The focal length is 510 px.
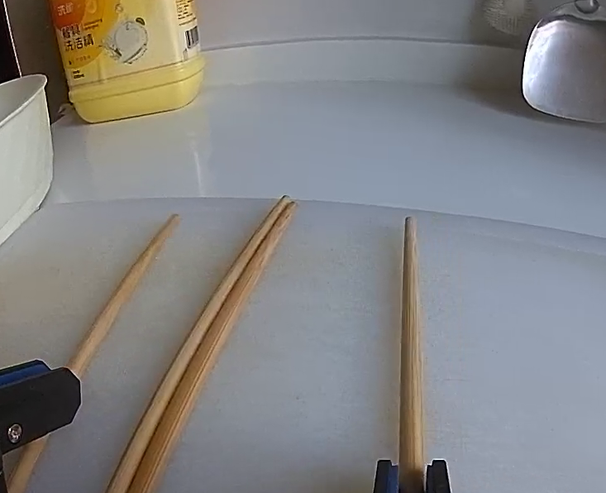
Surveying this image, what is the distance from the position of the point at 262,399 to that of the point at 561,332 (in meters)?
0.104

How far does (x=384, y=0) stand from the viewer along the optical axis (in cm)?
42.1

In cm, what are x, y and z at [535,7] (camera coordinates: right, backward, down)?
(18.1, -37.2, -21.7)

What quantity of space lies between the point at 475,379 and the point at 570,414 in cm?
3.2

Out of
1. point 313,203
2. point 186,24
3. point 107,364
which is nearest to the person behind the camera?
point 107,364

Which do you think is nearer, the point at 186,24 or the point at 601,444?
the point at 601,444

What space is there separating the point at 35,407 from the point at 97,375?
1.62 inches

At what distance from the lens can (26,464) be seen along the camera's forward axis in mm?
140

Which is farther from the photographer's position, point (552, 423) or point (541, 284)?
point (541, 284)

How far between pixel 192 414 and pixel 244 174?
181 mm

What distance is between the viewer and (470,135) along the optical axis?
1.065ft

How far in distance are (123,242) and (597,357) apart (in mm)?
215

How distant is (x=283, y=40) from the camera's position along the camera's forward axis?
0.465 meters

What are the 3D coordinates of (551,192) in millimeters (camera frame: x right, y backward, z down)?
(133, -256, -35)

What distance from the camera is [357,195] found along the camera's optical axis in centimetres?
26.5

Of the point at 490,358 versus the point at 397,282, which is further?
the point at 397,282

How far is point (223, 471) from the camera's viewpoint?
131 mm

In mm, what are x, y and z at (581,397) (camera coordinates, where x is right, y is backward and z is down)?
(85, -134, 44)

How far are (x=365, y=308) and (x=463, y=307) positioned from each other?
0.115 ft

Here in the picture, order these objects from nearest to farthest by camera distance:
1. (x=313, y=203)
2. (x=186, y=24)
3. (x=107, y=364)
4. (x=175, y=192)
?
(x=107, y=364)
(x=313, y=203)
(x=175, y=192)
(x=186, y=24)

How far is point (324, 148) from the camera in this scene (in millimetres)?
322

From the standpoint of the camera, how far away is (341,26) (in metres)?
0.446

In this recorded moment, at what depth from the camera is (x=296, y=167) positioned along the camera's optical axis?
0.304m
